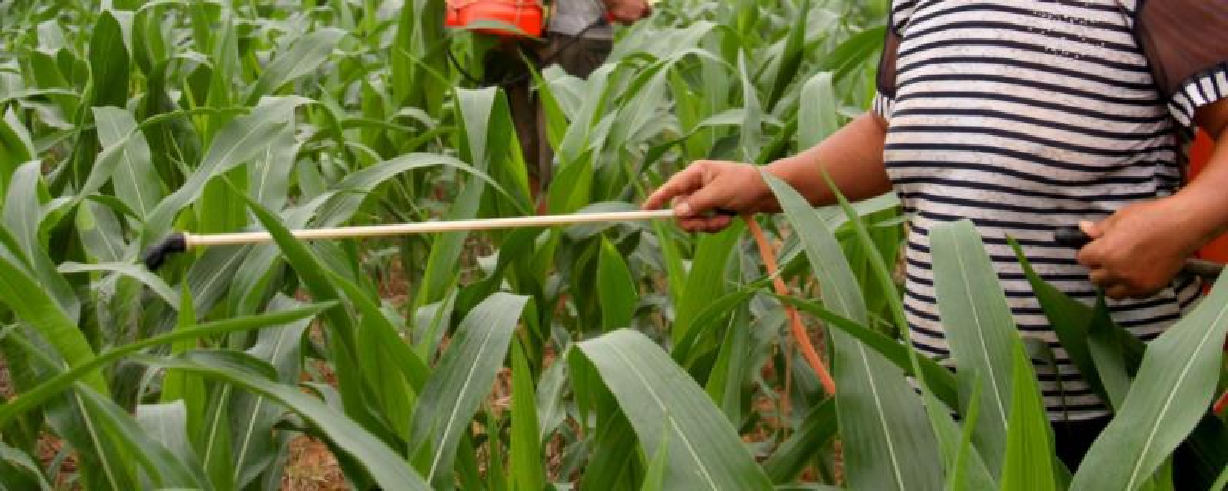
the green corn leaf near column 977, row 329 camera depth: 2.96 m
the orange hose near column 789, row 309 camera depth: 3.34 m
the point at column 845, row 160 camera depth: 3.50 m
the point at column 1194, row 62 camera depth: 3.02 m
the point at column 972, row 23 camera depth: 3.20 m
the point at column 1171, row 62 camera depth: 3.04 m
